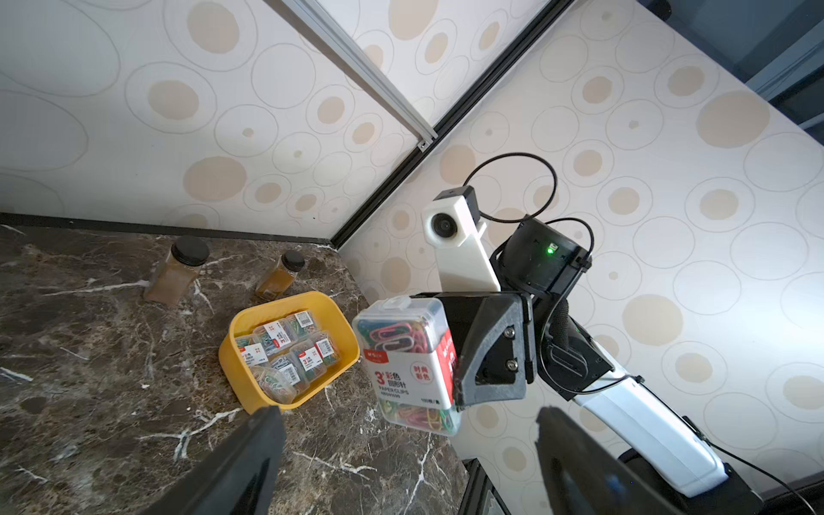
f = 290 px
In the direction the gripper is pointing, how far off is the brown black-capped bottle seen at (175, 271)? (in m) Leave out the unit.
0.286
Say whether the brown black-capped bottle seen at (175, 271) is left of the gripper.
Yes
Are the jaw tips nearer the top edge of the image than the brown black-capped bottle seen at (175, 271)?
No
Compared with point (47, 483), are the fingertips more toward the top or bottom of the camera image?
Top
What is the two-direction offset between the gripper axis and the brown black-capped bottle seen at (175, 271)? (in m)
left 0.323 / down 0.109
